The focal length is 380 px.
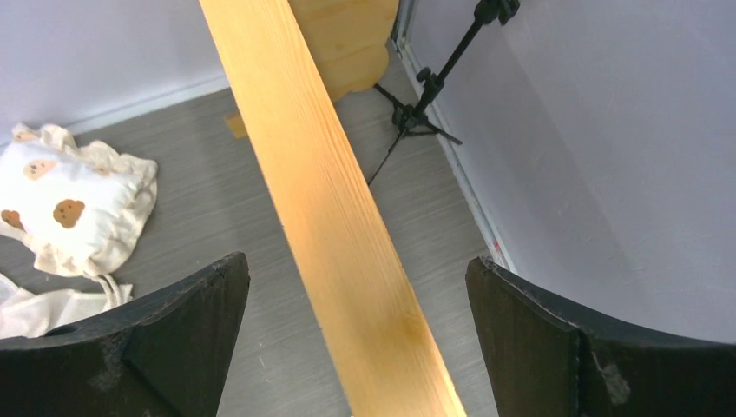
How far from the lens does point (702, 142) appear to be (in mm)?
288

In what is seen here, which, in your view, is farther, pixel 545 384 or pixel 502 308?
pixel 502 308

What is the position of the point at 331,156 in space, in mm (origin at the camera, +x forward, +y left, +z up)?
(206, 18, 31)

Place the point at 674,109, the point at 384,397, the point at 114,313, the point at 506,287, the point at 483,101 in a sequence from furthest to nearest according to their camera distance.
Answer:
the point at 483,101 > the point at 674,109 > the point at 384,397 > the point at 506,287 > the point at 114,313

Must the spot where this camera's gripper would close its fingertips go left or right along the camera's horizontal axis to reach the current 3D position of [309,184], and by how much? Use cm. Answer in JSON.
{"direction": "left", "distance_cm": 2.6}

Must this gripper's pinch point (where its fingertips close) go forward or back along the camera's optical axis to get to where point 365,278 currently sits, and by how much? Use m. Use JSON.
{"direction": "forward", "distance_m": 0.043}

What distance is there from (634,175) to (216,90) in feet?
1.96

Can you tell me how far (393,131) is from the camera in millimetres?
627

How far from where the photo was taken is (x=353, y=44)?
0.50 metres

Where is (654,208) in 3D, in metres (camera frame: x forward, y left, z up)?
(0.348, -0.273, 0.005)

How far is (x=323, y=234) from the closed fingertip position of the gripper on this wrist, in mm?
51

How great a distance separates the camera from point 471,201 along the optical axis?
0.61 meters

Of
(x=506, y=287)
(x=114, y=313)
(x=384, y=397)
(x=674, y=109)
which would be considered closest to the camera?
(x=114, y=313)

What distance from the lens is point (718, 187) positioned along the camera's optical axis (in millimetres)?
290

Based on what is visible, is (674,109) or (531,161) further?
(531,161)

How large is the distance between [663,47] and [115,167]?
66.5 cm

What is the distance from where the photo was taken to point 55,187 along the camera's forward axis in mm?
512

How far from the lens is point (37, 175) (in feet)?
1.69

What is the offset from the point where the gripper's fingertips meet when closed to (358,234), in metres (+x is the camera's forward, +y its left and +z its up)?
(0.048, -0.001, 0.007)

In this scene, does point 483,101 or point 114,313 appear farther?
point 483,101

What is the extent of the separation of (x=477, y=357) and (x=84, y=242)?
0.58m

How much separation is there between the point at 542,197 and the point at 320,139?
0.39 meters

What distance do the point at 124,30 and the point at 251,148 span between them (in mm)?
225

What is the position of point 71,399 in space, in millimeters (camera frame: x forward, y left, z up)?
(60, 47, -30)

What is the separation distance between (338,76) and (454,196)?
259 mm

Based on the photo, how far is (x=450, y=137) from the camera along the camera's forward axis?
62.1 cm

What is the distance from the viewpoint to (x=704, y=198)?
0.30 m
